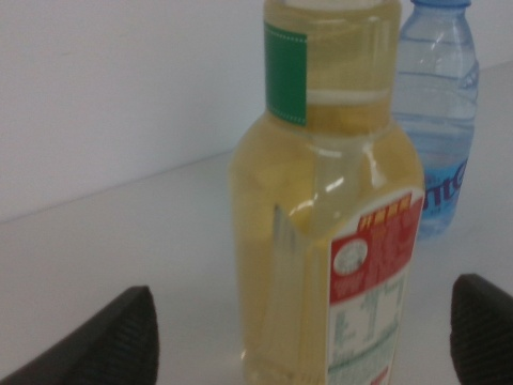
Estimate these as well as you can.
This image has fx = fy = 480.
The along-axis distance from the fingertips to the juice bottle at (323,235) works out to 5.0 centimeters.
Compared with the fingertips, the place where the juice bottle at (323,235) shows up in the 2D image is higher.
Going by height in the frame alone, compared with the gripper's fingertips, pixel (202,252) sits higher.
